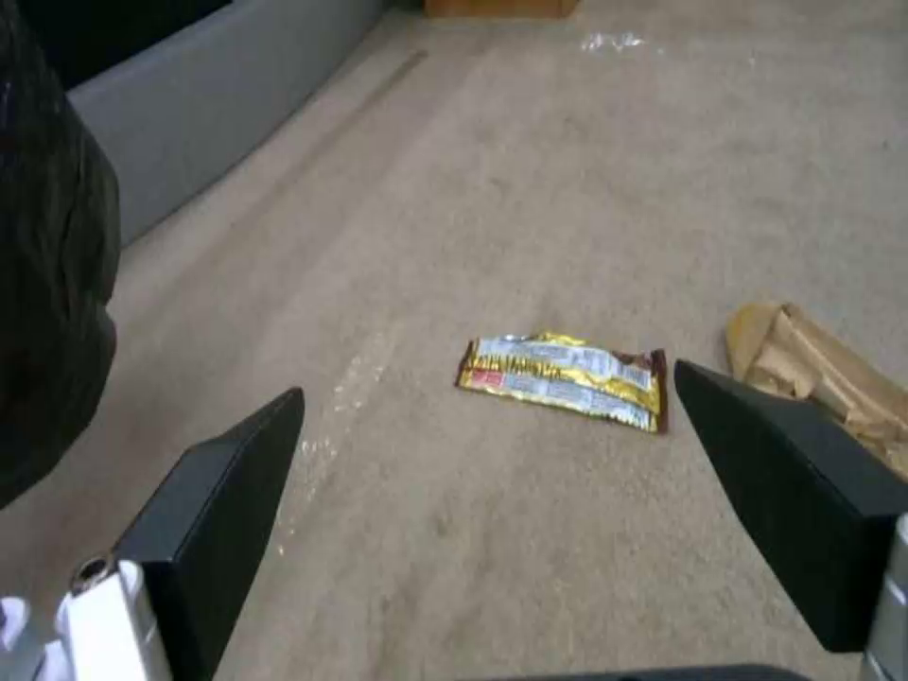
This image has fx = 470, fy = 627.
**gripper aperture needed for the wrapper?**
6.8 cm

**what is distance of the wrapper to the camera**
46.3 cm

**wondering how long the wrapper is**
20.1 cm

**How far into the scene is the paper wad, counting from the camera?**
37.6 cm

